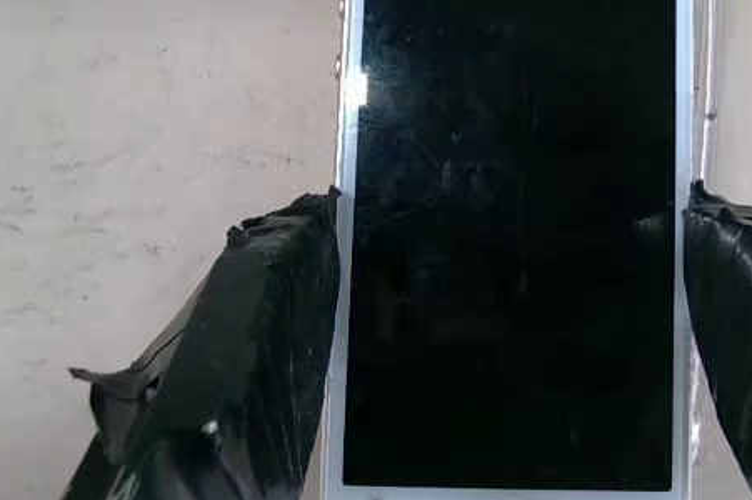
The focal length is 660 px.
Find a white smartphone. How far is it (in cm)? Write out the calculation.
Location: (507, 437)
Opposite edges: (340, 200), (684, 203)
Size in pixels = sqrt((684 - 340)^2 + (203 - 200)^2) = 344 px
Actual size: about 5.3 cm
Depth = focal length * actual size / size in pixels = 660 * 5.3 / 344 = 10.2 cm
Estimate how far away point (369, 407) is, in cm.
9.8
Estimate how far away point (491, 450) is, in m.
0.097
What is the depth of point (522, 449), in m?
0.097
